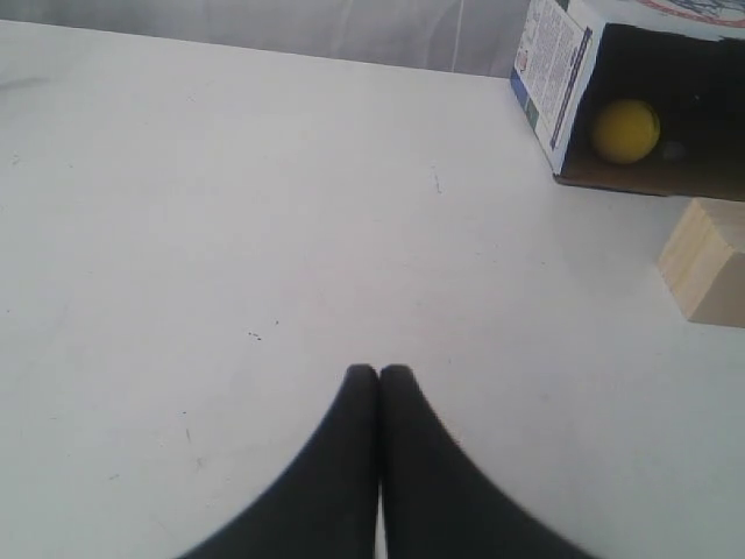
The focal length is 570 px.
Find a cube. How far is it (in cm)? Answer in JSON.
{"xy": [706, 259], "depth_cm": 36.5}
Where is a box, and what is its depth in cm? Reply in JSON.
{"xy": [557, 70], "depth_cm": 50.1}
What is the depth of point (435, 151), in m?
0.522
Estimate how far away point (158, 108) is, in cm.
52.6
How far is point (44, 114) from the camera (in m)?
0.490
